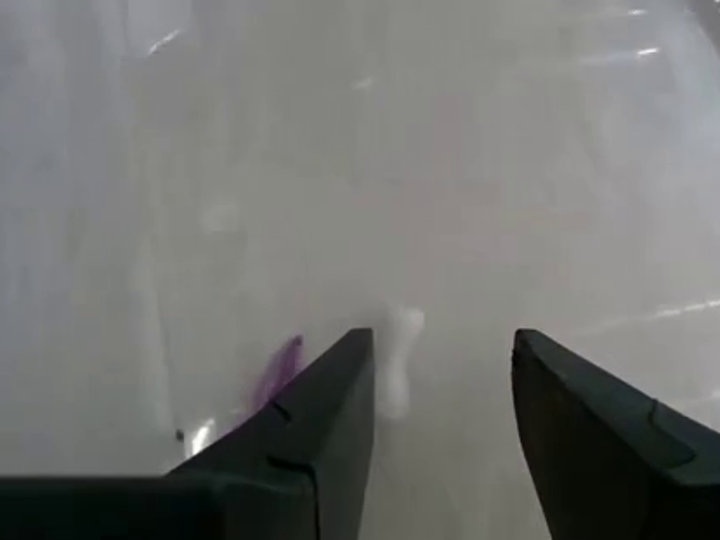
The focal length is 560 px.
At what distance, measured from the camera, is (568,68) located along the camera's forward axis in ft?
0.53

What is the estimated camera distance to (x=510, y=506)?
119mm

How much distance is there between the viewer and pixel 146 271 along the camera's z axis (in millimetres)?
128

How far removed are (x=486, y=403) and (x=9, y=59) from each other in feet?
0.46

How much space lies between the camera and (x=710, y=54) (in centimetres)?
16.9

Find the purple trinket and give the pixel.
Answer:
(278, 374)

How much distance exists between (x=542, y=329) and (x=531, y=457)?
46 mm

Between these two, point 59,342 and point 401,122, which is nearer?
point 59,342

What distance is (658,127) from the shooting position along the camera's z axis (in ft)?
0.52

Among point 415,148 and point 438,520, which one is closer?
point 438,520

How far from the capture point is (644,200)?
0.486 feet

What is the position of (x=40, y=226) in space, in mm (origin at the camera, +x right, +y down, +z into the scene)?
(-70, -10, 129)

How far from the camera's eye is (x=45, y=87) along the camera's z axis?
0.459ft

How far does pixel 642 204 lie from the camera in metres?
0.15

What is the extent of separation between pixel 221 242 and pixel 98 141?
39 mm

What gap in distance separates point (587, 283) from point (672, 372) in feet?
0.10

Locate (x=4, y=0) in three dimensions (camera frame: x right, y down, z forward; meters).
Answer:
(-0.089, -0.068, 0.147)

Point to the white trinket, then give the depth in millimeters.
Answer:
(394, 388), 125 millimeters
